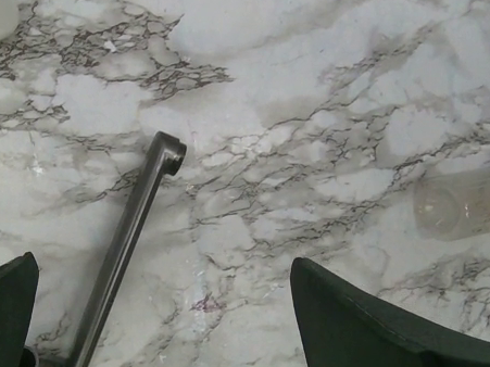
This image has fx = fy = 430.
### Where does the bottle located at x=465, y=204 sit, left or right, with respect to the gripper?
For the bottle located at x=465, y=204, it's right.

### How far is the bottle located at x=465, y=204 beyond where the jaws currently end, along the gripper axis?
Approx. 13 cm.

